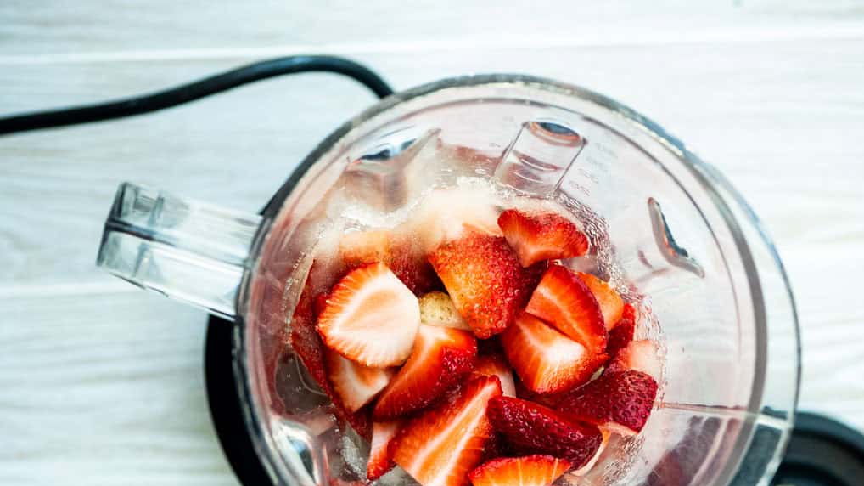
End to end, the red strawberry at x=447, y=441 spans about 4 centimeters.
The breadth of the blender handle is about 3 centimeters.
